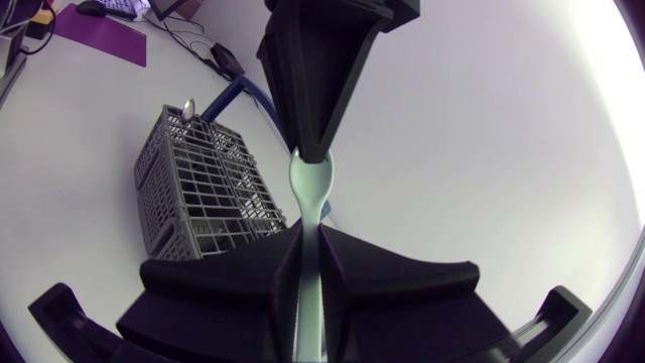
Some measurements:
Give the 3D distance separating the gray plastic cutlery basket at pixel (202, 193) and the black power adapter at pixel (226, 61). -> 91.7 centimeters
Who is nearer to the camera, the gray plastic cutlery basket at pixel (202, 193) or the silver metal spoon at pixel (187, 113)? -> The gray plastic cutlery basket
